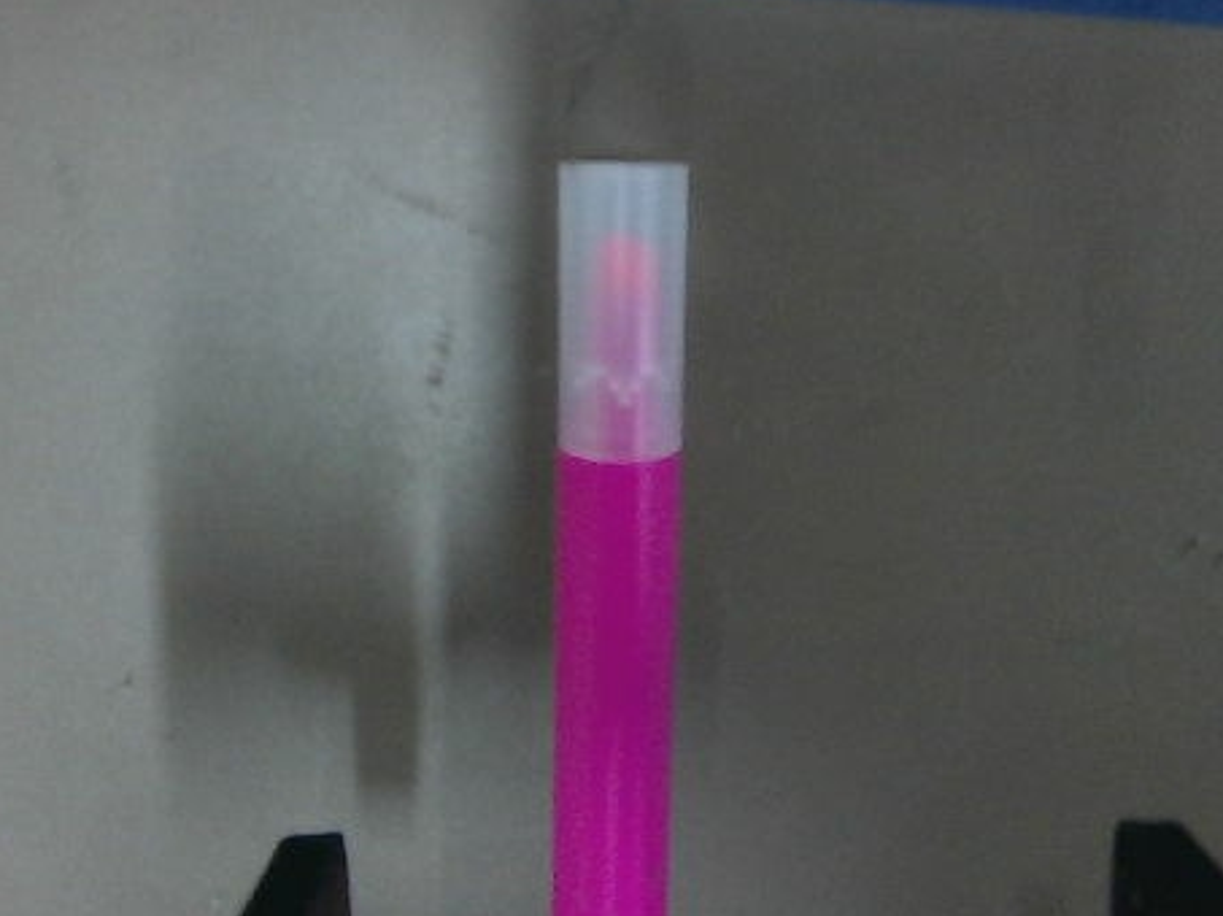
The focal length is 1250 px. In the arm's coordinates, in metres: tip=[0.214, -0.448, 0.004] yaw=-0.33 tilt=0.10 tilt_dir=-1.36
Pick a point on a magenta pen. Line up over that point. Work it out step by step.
Magenta pen: at (622, 212)
Spot straight below the gripper: (716, 831)
Gap right in the image ≈ -0.011 m
Gap up in the image ≈ 0.083 m
Image right, in the arm's axes = (cos(yaw), sin(yaw)) = (cos(-0.33), sin(-0.33)) = (0.946, -0.324)
Image up, in the arm's axes = (-sin(yaw), cos(yaw)) = (0.324, 0.946)
Move = gap right · image right + gap up · image up = -0.011 · (0.946, -0.324) + 0.083 · (0.324, 0.946) = (0.016, 0.082) m
Target = tip + move = (0.214, -0.448) + (0.016, 0.082) = (0.230, -0.366) m
Length of the move = √(0.016² + 0.082²) = 0.084 m
Lined up already (within 0.02 m)? 0.084 ≥ 0.02, so no
